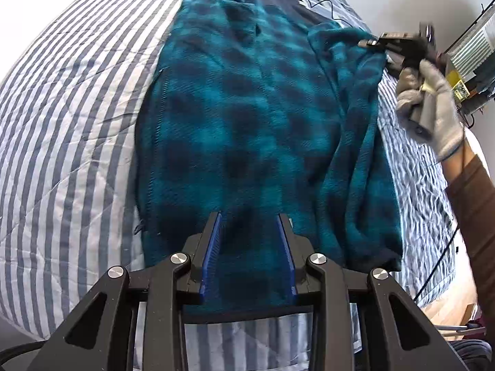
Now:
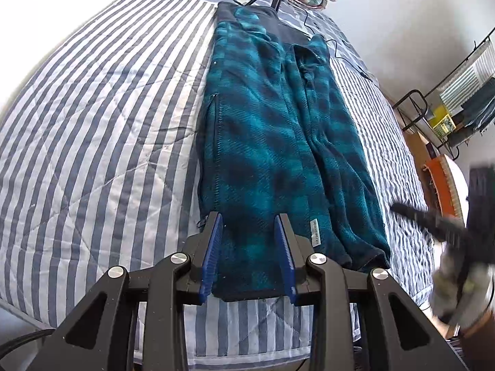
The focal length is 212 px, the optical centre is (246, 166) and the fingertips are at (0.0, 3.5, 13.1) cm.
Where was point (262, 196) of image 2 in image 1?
[211, 189]
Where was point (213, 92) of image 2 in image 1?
[162, 66]
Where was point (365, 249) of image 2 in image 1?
[372, 251]
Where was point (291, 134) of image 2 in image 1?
[263, 104]
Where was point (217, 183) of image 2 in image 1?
[152, 178]
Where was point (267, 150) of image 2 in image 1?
[223, 128]
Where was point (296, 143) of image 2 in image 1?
[268, 114]
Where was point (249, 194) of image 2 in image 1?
[192, 189]
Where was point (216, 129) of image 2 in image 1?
[157, 110]
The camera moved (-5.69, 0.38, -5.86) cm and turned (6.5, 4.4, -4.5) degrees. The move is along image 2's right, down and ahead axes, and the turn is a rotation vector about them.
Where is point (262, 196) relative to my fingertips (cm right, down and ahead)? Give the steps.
In image 1: (211, 189)
Lens distortion: small
Corrected for the turn = (211, 189) rotated by (-6.5, -4.4, 4.5) degrees = (190, 211)
Parallax in x = 190 − 262 = -72 px
Pixels from centre = 190 − 246 = -56 px
Depth = (focal length × move right − pixels from centre × move ahead) / parallax = (212 × (-5.69) − (-56) × (-5.86)) / (-72) = (-1206.28 − 328.16) / (-72) = -1534.44 / (-72) = 21.3 cm
Right of the camera = (x − centre x) × depth / focal length = (262 − 246) × 21.3 / 212 = 1.6 cm
Down from the camera = (y − centre y) × depth / focal length = (196 − 166) × 21.3 / 212 = 3.0 cm
Offset = (right, down, depth) − fingertips = (1.6, 3.0, 21.3) − (0.0, 3.5, 13.1) = (1.6, -0.5, 8.2) cm
Would closing now pinch that exact spot? no
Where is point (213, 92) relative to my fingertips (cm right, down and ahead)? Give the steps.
In image 1: (162, 66)
Lens distortion: too large to triangulate
Depth by eye ≈ 26.3 cm
Right of the camera ≈ -4.3 cm
Down from the camera ≈ -9.8 cm
Offset = (right, down, depth) − fingertips = (-4.3, -9.8, 26.3) − (0.0, 3.5, 13.1) = (-4.3, -13.3, 13.2) cm
Would closing now pinch that exact spot? no
